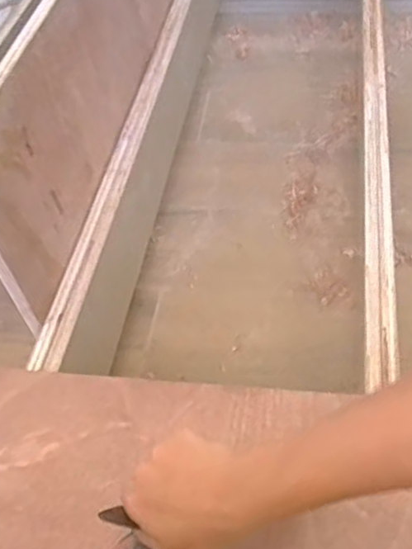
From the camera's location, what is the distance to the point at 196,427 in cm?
63.7

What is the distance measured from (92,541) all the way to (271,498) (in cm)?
26.8

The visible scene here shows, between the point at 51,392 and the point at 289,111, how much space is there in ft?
2.997

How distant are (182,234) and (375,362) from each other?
543 mm

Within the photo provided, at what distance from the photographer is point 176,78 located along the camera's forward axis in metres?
1.256

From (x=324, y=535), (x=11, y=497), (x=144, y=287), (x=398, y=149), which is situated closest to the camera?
(x=324, y=535)

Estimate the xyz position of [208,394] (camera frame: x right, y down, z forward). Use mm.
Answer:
(3, 129, 672)

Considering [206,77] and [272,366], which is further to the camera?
[206,77]

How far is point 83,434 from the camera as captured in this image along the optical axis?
0.661 meters

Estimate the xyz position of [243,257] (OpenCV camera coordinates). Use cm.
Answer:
(6.6, -2.9, 109.6)

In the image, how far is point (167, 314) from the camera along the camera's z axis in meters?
1.027

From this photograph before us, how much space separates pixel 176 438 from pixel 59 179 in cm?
47.2

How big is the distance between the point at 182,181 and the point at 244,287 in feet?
1.004

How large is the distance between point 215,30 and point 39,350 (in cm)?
112.9

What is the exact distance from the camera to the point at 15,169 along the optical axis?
0.722m

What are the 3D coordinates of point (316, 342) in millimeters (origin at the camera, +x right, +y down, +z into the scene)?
(171, 104, 944)

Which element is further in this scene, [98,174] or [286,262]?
[286,262]

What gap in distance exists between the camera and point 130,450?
2.111ft

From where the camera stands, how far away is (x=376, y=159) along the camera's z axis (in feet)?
3.078

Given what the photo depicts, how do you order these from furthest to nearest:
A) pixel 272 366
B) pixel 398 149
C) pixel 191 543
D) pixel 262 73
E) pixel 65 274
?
pixel 262 73, pixel 398 149, pixel 272 366, pixel 65 274, pixel 191 543

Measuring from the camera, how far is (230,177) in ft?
4.087

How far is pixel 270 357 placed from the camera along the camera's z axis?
94.0cm

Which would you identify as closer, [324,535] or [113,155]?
[324,535]
